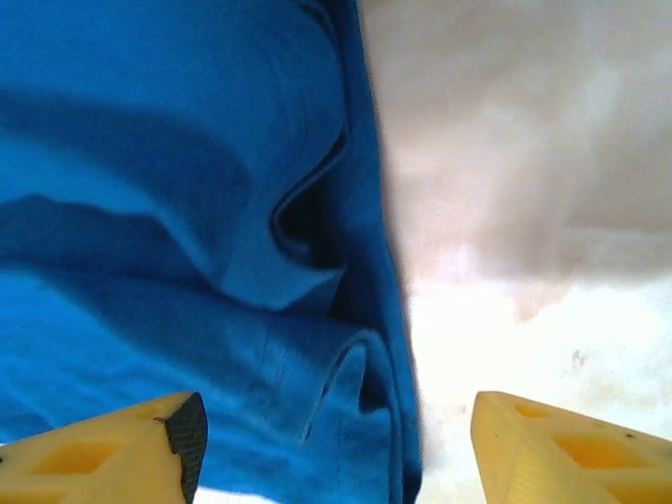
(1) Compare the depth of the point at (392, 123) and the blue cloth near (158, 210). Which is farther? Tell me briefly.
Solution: Looks like the blue cloth near (158, 210).
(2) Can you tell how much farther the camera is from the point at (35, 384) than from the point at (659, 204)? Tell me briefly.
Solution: by 11 cm
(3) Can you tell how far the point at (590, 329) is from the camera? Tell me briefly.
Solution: Estimated at 11 cm.
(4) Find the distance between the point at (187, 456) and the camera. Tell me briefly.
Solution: 9 cm.
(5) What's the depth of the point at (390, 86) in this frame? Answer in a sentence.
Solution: It's about 10 cm away.
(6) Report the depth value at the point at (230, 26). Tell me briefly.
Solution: Roughly 10 cm.
